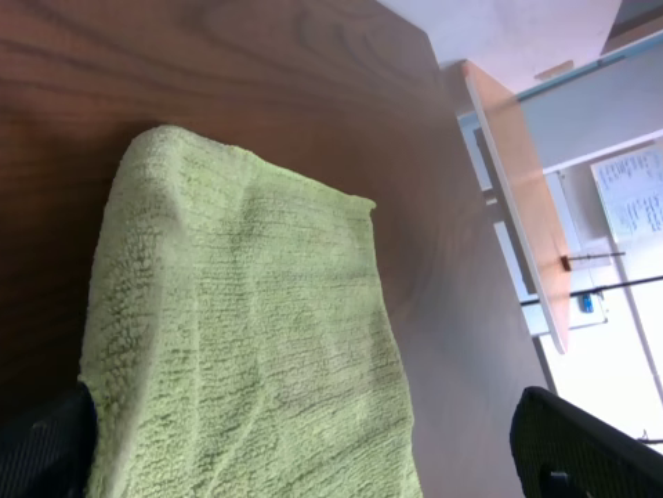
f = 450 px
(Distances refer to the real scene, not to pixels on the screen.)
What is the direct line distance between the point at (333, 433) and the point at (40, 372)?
They're about 15.9 cm apart.
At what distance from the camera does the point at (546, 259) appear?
Roughly 145.0 cm.
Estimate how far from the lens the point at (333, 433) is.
About 24.9 cm from the camera.
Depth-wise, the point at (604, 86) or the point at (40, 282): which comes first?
The point at (40, 282) is nearer the lens.
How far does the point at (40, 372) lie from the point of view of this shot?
13.8 cm, roughly.
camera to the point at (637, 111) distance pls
Looks like 284.5 cm.
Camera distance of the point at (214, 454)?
Around 17.7 cm.
